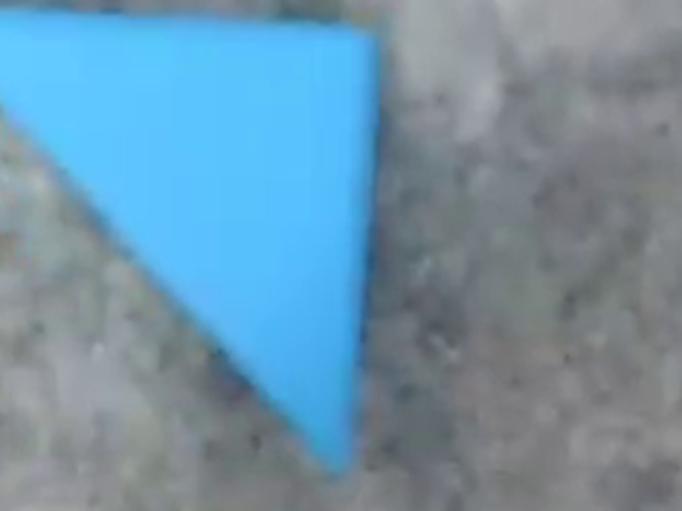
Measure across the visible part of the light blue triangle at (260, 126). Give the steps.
True size ~ 2.4 cm
Opposite edges: (128, 247), (366, 30)
Size in pixels = sqrt((366 - 128)**2 + (247 - 30)**2) = 322 px
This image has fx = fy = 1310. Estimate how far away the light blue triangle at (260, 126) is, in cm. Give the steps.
Distance = focal length * true size / size in pixels = 1310 * 2.4 / 322 = 9.8 cm
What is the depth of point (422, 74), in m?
0.106
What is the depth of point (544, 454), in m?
0.115
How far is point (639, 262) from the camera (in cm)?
11.1
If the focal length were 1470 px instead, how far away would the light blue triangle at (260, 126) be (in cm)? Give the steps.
Distance = focal length * true size / size in pixels = 1470 * 2.4 / 322 = 11.0 cm
